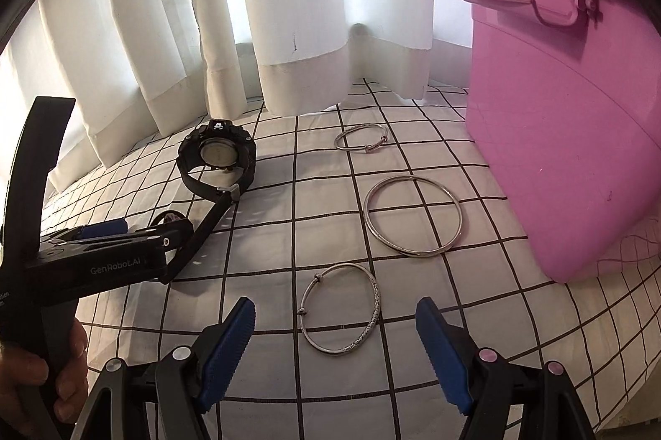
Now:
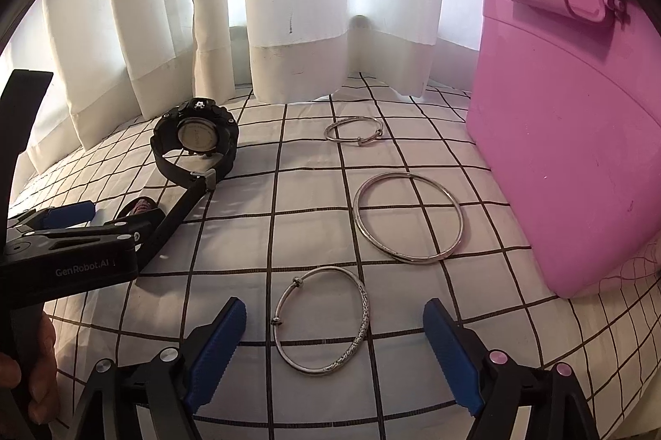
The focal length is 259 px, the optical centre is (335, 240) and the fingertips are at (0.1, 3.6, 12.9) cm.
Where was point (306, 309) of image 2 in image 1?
[326, 301]
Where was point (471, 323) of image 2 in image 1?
[470, 308]
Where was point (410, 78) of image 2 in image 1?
[410, 82]
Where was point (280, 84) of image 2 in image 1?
[290, 98]
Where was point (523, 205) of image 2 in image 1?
[518, 199]
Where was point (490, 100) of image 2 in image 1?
[485, 101]
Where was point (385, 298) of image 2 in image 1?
[393, 288]
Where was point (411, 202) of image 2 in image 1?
[415, 202]
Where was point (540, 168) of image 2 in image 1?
[530, 163]
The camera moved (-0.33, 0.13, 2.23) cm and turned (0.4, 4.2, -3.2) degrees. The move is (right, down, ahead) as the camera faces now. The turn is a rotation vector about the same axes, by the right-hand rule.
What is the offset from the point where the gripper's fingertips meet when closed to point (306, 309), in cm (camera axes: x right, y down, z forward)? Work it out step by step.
In image 1: (326, 301)
Lens distortion: small
Corrected for the turn = (326, 301) rotated by (-0.4, -4.2, 3.2) degrees = (303, 302)
Disparity in y = 302 - 309 = -7 px, too small to triangulate
Depth ≈ 11.9 cm
Right of the camera = (x - centre x) × depth / focal length = (306 - 335) × 11.9 / 259 = -1.3 cm
Down from the camera = (y - centre y) × depth / focal length = (309 - 240) × 11.9 / 259 = 3.2 cm
Offset = (right, down, depth) - fingertips = (-1.3, 3.2, 11.9) - (0.1, 3.6, 12.9) = (-1.4, -0.4, -1.0) cm
Between the fingers? yes
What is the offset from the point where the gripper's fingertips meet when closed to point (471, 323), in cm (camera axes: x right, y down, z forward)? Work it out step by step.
In image 1: (470, 308)
Lens distortion: significant, but it mostly cancels in the depth
Corrected for the turn = (470, 308) rotated by (-0.4, -4.2, 3.2) degrees = (443, 314)
Disparity in x = 443 - 471 = -28 px
Pixels from centre = 443 - 335 = 108 px
Depth = (focal length × move right - pixels from centre × move ahead) / disparity = (259 × (-0.33) - 108 × 2.23) / (-28) = (-85.47 - 240.84) / (-28) = -326.31 / (-28) = 11.7 cm
Right of the camera ≈ 7.2 cm
Down from the camera ≈ 4.3 cm
Offset = (right, down, depth) - fingertips = (7.2, 4.3, 11.7) - (0.1, 3.6, 12.9) = (7.1, 0.7, -1.2) cm
Between the fingers? no
